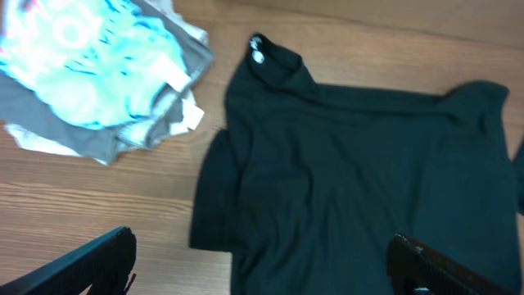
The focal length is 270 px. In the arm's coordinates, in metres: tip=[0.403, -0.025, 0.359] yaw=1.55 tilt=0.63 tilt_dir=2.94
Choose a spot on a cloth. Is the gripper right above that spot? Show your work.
Cloth: at (342, 166)
Where the gripper would land: (234, 201)
Error right in the picture ~ 0.195 m
Error up in the picture ~ 0.063 m
Picture right, in the arm's axes = (cos(yaw), sin(yaw)) = (cos(1.55), sin(1.55)) = (0.021, 1.000)
Picture up, in the arm's axes = (-sin(yaw), cos(yaw)) = (-1.000, 0.021)
Move = error right * picture right + error up * picture up = 0.195 * (0.021, 1.000) + 0.063 * (-1.000, 0.021) = (-0.059, 0.196) m
Goal = tip + move = (0.403, -0.025) + (-0.059, 0.196) = (0.344, 0.171) m
Length of the move = sqrt((-0.059)**2 + 0.196**2) = 0.205 m
Lined up (within 0.02 m)? 0.205 >= 0.02, so no
